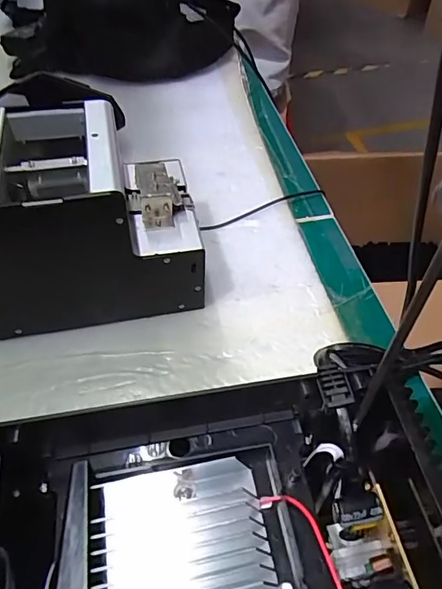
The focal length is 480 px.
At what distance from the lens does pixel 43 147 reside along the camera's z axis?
1.333 ft

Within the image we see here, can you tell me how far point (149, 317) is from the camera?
1.391 ft

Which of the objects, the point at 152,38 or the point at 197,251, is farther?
the point at 152,38

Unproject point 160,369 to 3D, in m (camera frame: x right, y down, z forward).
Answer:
(-0.048, 0.060, 0.393)

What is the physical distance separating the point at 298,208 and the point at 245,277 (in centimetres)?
12.4

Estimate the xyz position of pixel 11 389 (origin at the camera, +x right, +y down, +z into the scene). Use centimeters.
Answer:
(-16.1, 7.2, 38.0)

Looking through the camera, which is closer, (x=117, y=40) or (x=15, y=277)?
(x=15, y=277)

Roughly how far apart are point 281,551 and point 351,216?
114.9cm

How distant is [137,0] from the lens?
2.026 feet

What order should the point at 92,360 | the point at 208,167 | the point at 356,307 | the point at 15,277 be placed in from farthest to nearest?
the point at 208,167, the point at 356,307, the point at 92,360, the point at 15,277

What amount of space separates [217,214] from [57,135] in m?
0.182

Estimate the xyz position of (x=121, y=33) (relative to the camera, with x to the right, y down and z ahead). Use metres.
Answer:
(-0.135, -0.356, 0.642)

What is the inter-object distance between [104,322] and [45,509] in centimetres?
18.6

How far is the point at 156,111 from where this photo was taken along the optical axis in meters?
0.639

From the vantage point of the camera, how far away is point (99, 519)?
212mm

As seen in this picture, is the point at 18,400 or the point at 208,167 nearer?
the point at 18,400

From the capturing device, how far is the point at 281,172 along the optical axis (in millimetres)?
570

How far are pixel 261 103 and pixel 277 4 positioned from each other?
50.9cm

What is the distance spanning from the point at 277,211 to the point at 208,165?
11.2 cm

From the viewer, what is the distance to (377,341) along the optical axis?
0.424 metres

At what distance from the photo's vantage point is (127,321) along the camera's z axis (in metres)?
0.421

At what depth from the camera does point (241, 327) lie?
0.420 metres

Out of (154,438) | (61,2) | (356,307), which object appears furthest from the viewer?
(61,2)
